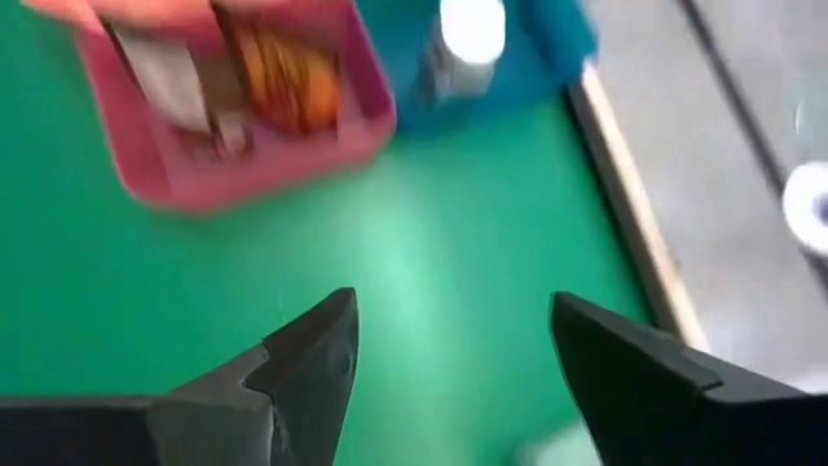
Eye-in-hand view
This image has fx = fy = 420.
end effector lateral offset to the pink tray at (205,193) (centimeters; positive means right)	-16
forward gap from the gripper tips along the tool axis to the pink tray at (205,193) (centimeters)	18
